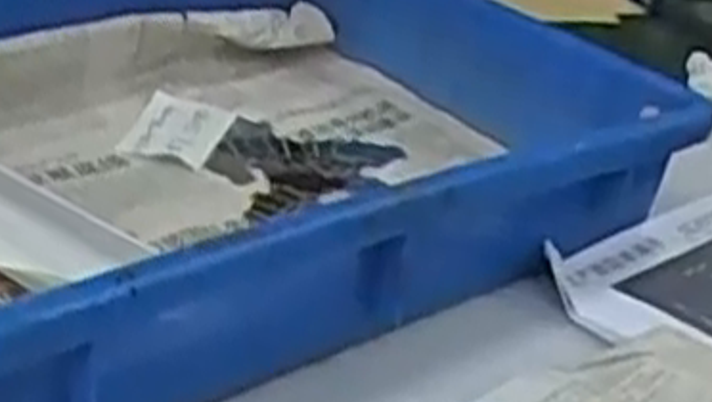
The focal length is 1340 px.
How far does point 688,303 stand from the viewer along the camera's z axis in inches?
20.06

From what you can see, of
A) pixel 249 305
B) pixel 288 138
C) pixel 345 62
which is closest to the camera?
pixel 249 305

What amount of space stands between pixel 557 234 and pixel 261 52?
0.193 meters

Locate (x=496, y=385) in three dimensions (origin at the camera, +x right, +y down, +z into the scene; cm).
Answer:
(4.7, 6.2, 45.0)

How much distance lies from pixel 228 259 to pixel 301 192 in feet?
0.590

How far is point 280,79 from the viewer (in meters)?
0.627

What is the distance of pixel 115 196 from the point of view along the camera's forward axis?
1.717 ft

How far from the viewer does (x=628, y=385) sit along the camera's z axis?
1.468 ft

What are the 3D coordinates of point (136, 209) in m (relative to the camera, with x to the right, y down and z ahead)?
(-0.085, 0.003, 0.519)

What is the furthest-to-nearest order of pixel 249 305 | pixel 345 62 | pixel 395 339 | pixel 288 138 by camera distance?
pixel 345 62 → pixel 288 138 → pixel 395 339 → pixel 249 305

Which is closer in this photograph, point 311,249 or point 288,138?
point 311,249

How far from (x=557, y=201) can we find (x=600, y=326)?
0.160 ft

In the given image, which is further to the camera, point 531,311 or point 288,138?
point 288,138

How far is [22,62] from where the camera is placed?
1.830 feet

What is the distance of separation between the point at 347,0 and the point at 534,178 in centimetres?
20.8

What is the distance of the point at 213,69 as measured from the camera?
2.044 feet

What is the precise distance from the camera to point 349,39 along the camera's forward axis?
661 mm

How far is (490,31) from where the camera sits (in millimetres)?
602

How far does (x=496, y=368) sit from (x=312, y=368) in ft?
0.214

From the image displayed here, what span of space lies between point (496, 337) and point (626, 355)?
4.6 centimetres

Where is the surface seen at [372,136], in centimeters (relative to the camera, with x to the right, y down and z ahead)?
(0.7, -2.8, 60.4)

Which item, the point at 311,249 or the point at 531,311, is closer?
the point at 311,249

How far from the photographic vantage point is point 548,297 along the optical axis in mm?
503
